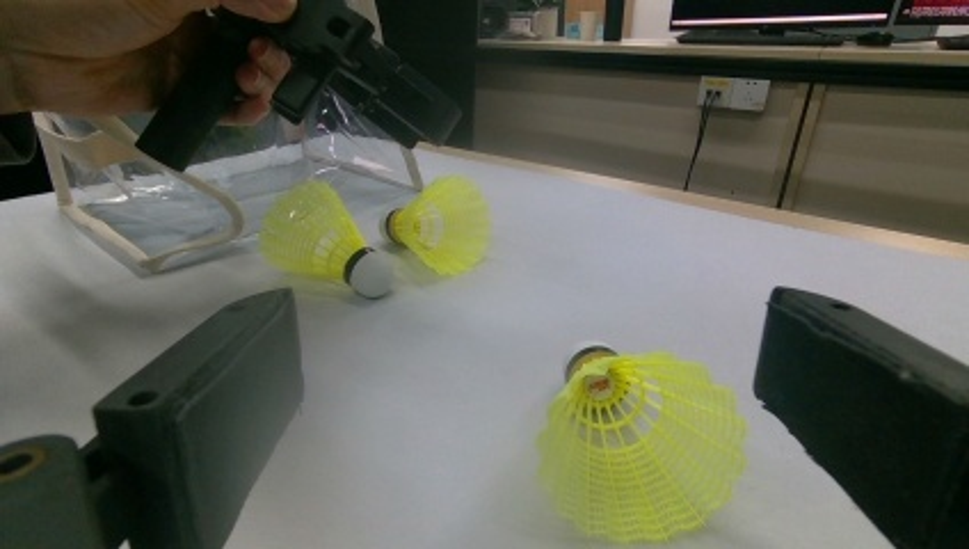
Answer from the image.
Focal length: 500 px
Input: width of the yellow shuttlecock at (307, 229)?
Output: Approx. 47mm.
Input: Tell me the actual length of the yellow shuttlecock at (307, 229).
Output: Approx. 67mm.
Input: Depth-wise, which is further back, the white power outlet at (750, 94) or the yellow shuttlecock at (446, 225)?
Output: The white power outlet.
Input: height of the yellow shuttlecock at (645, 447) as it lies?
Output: Approx. 46mm.
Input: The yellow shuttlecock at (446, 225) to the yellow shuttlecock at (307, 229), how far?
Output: Approx. 96mm.
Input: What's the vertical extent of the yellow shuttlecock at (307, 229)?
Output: Approx. 54mm.
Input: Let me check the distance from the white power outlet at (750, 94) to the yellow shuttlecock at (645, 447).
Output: Approx. 1392mm.
